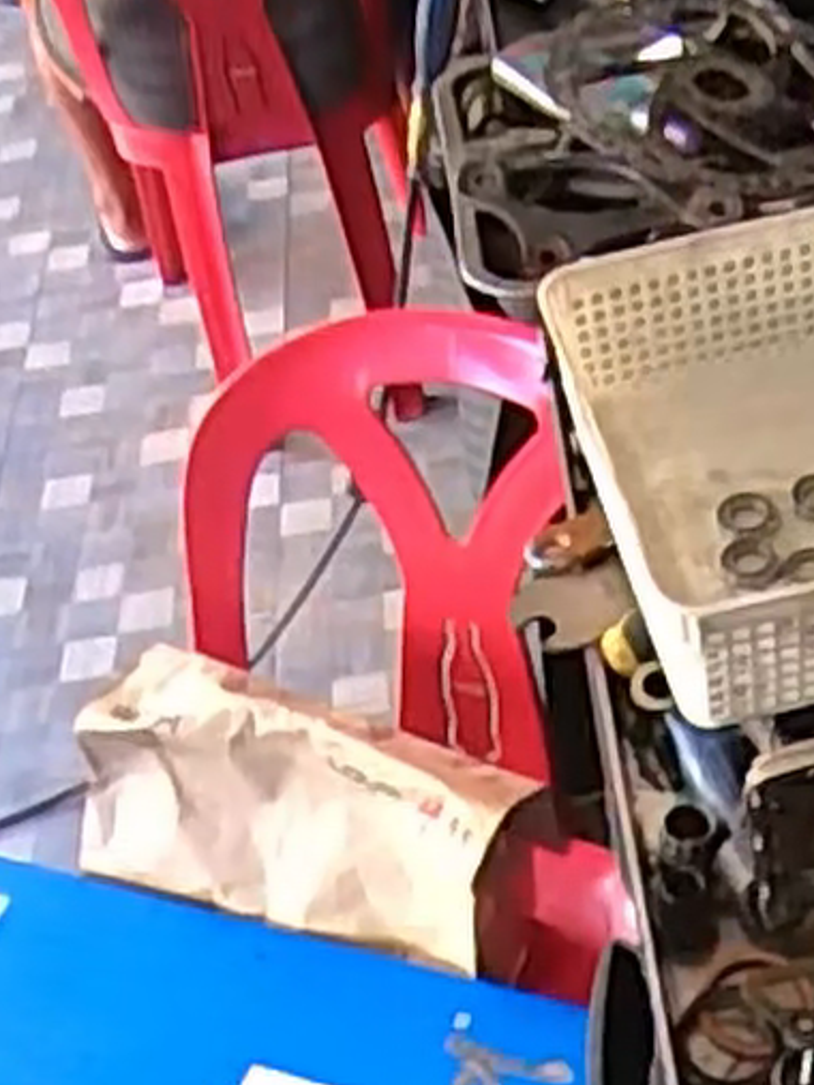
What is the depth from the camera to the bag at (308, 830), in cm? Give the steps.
Opposite edges: (76, 744), (507, 863)
Real size across the view ≈ 30.4 cm
Size in pixels = sqrt((507 - 76)^2 + (863 - 744)^2) = 447 px
Focal length ≈ 1620 px
Depth = focal length * real size / size in pixels = 1620 * 30.4 / 447 = 110.2 cm
